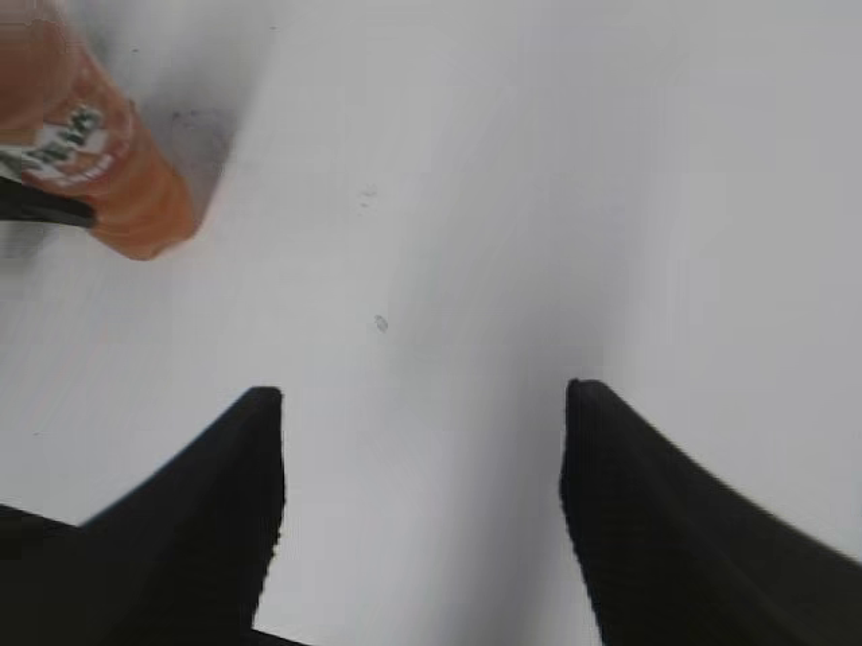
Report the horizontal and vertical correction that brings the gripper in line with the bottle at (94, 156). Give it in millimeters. left 143, up 9
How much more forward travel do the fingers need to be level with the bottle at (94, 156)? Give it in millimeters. 198
